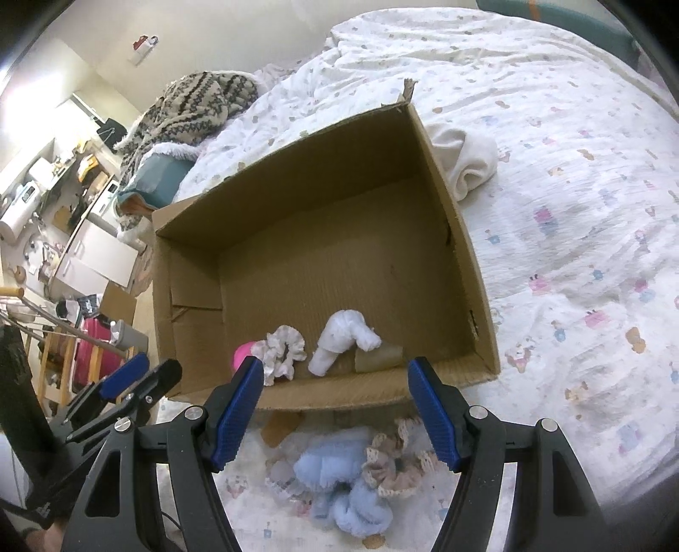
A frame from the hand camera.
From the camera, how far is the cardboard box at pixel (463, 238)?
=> 124 millimeters
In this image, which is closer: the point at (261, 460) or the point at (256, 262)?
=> the point at (261, 460)
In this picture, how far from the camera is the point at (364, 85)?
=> 496 millimeters
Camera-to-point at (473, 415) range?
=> 71 millimeters
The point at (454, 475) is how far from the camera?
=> 144 millimeters
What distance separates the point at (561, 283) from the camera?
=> 174 millimeters
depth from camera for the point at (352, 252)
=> 250 millimeters
